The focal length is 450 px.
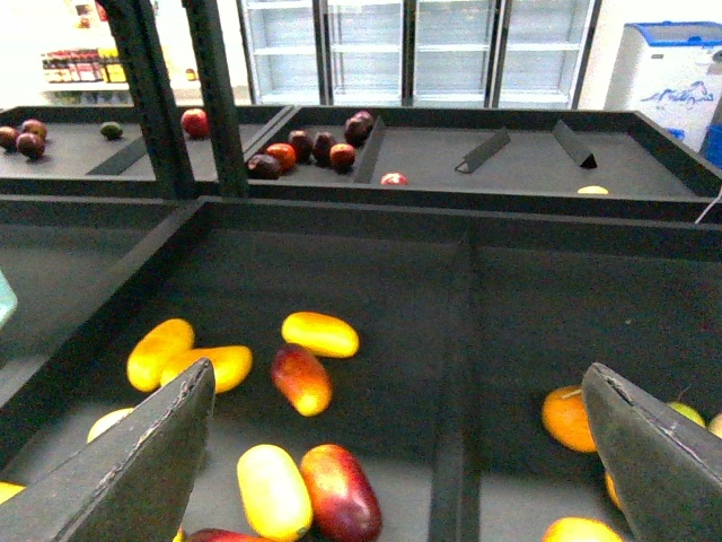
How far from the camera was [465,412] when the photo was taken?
0.541 m

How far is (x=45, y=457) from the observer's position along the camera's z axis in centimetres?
54.0

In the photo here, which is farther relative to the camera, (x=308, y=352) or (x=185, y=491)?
(x=308, y=352)

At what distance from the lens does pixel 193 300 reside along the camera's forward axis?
791mm

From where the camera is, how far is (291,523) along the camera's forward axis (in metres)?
0.422

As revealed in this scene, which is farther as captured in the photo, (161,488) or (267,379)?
(267,379)

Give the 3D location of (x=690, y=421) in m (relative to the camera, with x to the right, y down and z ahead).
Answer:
(0.058, 0.026, 0.078)

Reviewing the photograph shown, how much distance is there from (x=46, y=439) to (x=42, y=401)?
0.167ft

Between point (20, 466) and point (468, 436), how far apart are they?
531 millimetres

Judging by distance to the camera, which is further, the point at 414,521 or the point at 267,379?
the point at 267,379

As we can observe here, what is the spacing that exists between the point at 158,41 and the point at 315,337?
65.6 cm

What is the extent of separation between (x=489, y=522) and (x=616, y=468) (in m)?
0.434

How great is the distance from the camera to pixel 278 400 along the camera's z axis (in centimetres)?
59.9

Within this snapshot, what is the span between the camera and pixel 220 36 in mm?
851

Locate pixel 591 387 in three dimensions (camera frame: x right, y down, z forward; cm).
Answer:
(5.0, 2.4, 9.7)

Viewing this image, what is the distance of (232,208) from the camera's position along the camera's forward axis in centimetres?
96.8

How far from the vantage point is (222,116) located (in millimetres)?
916
